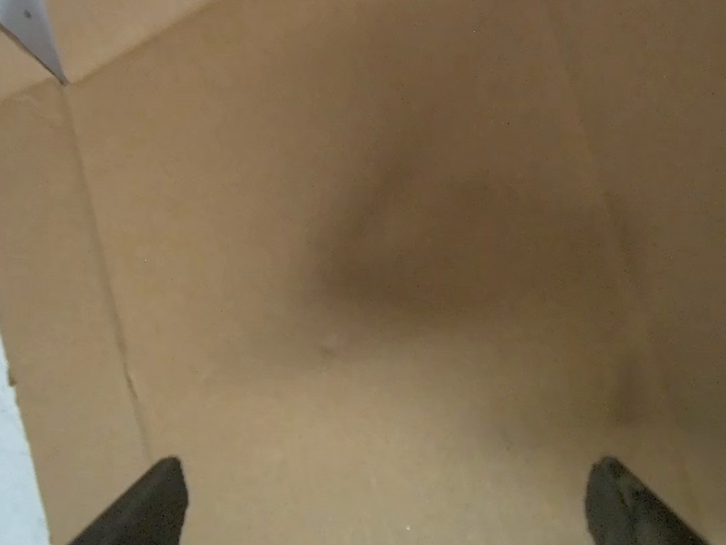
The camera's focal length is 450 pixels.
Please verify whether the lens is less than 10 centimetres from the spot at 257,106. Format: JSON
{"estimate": false}

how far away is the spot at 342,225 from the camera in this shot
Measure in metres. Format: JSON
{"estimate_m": 0.138}

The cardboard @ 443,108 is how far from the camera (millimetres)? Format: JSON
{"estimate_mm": 123}

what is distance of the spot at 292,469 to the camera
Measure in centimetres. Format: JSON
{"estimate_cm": 15.3}

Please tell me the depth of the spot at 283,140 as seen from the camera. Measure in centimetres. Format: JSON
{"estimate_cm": 14.1}

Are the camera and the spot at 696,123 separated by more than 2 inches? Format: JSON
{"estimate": true}

